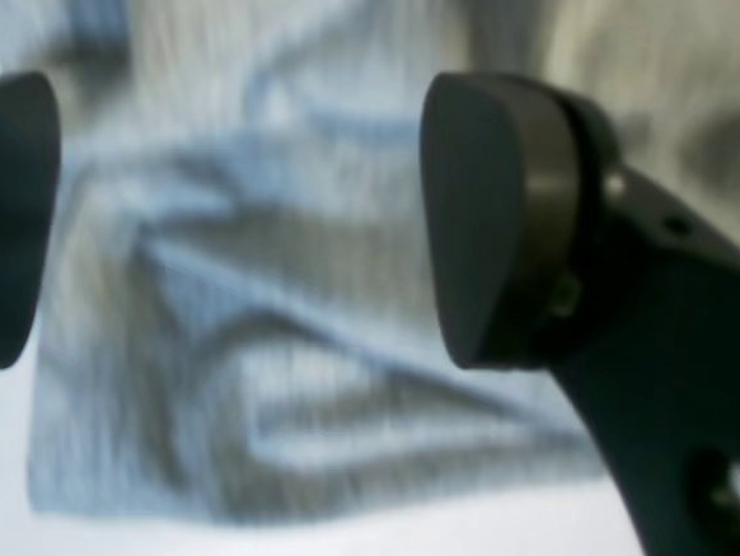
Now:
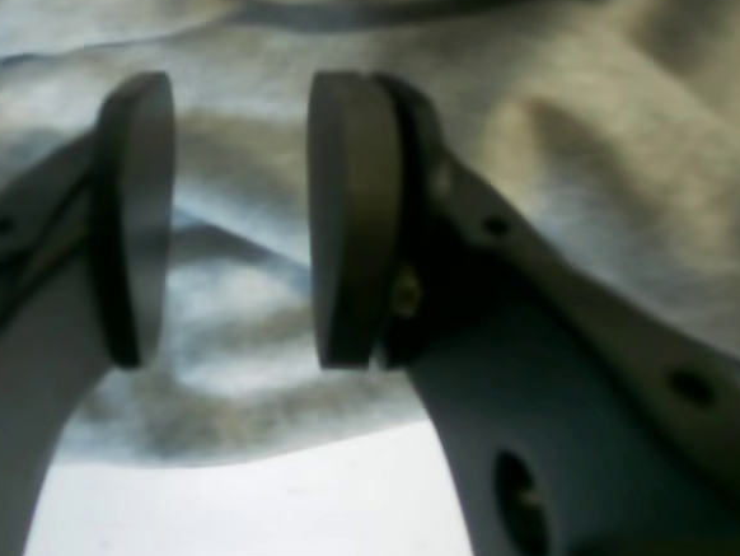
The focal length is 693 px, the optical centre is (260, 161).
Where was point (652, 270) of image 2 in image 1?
hidden
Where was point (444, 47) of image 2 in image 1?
hidden
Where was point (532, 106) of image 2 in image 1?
hidden
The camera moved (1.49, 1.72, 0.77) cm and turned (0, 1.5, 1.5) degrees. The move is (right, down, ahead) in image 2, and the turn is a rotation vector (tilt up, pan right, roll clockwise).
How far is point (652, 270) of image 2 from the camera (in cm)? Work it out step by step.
Match in image 1: hidden, so can't triangulate
Estimated depth: about 12.6 cm
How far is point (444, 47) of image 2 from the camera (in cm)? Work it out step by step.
Match in image 1: hidden, so can't triangulate
Estimated depth: about 13.2 cm
